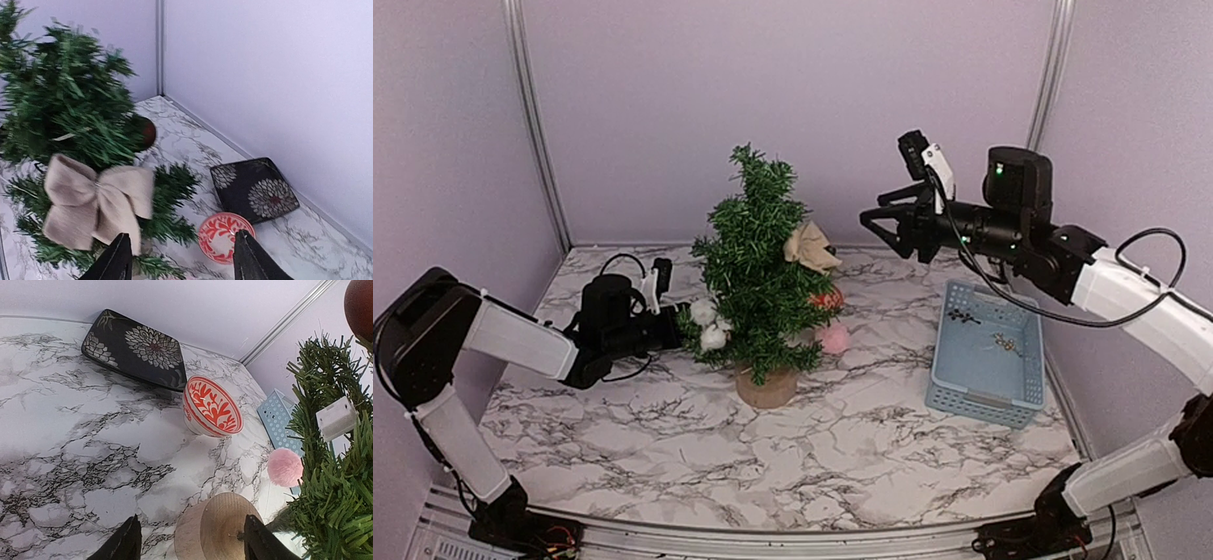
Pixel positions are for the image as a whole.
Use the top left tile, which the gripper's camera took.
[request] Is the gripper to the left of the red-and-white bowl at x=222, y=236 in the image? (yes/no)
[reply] yes
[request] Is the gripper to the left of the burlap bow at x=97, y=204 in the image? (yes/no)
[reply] no
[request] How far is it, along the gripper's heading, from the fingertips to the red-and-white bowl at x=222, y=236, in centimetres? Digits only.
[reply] 22.5
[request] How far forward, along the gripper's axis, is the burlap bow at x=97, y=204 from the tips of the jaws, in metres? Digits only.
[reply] 0.063
